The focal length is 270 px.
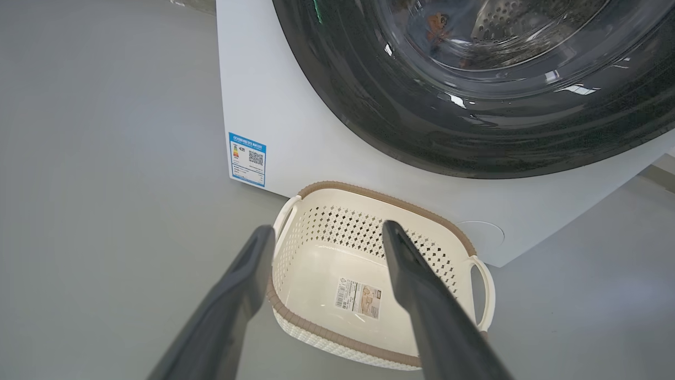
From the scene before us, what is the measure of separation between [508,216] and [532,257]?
0.268 m

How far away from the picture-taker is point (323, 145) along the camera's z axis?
407mm

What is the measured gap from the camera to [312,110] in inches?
14.46

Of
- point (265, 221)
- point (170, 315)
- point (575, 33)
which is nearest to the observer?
point (575, 33)

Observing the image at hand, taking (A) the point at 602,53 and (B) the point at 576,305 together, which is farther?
(B) the point at 576,305

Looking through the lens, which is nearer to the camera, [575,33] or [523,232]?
[575,33]

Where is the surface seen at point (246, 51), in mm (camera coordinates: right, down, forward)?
(-114, -172, 324)

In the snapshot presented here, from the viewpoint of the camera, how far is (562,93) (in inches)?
11.02

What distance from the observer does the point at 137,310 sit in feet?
1.174

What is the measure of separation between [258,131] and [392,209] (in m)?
0.244

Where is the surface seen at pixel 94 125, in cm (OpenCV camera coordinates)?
(-50.1, -13.2, 52.6)

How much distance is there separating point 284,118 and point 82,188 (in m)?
0.379

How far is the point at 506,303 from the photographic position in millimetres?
512

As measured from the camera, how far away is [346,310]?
1.390 ft

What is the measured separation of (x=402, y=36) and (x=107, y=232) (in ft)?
1.665

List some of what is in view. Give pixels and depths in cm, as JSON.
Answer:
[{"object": "basket", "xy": [315, 277], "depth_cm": 45.0}, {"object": "clothes", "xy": [433, 31], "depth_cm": 28.8}, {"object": "blue label sticker", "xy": [247, 159], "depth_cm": 46.8}, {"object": "washing machine door", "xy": [481, 139], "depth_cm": 31.2}]

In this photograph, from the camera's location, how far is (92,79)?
0.597m

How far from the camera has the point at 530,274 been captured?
577 mm
